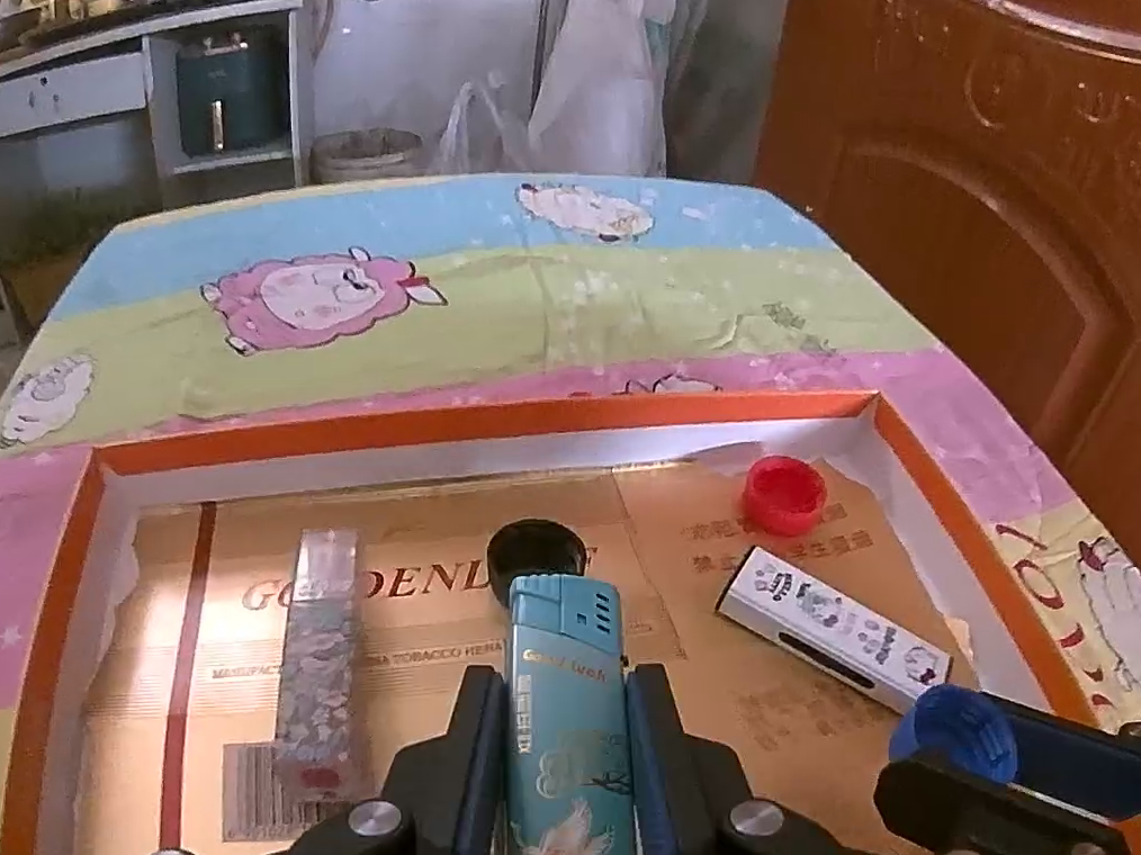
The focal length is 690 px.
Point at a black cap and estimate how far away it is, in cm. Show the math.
Pixel: (533, 546)
Edge pixels: (489, 572), (578, 534)
Apparent span = √((578 − 489)² + (572 − 534)²) = 97 px
Physical span ≈ 3.0 cm
Distance = focal length × physical span ÷ apparent span = 690 × 3.0 ÷ 97 = 21.3 cm
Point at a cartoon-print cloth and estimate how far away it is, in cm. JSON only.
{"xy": [434, 291], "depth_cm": 34.2}
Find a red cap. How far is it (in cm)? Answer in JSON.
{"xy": [784, 495], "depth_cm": 24.8}
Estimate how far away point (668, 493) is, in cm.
25.0
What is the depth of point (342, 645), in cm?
16.8
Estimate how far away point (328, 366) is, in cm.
29.4
